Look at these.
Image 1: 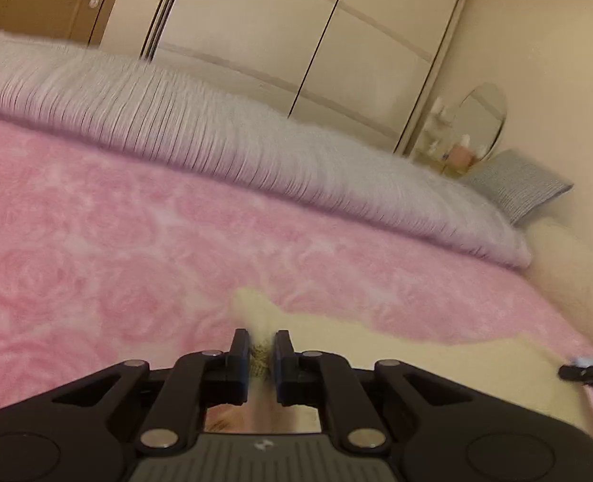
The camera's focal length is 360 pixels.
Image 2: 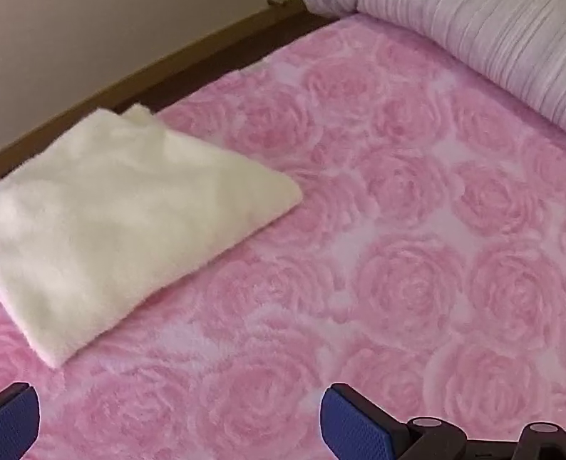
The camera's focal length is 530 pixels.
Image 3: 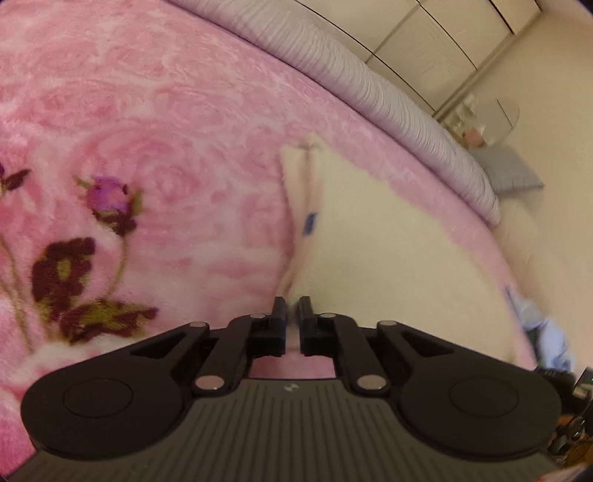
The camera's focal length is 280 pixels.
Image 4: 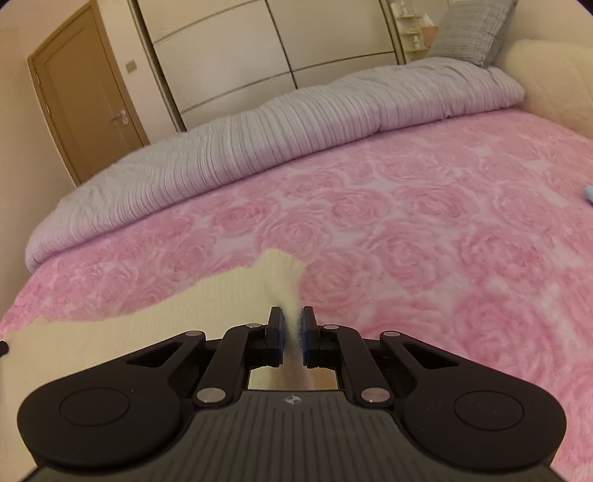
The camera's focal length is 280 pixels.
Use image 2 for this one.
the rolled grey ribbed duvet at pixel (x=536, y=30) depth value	693 millimeters
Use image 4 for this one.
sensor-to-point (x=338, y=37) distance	1554 millimeters
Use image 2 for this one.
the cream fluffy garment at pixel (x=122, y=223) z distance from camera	499 millimeters
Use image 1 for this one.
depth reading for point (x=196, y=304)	336 millimeters
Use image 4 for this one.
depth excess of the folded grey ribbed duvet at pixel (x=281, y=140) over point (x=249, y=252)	239 millimeters
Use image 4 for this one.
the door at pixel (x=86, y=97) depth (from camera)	1504 millimeters
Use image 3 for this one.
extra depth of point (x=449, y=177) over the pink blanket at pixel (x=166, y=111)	781 millimeters
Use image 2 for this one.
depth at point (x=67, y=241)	479 millimeters
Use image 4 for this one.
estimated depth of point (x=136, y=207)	709 millimeters
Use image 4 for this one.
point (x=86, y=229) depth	728 millimeters
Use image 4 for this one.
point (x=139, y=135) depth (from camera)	1802 millimeters
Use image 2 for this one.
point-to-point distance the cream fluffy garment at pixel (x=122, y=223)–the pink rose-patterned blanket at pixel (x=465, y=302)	365 millimeters
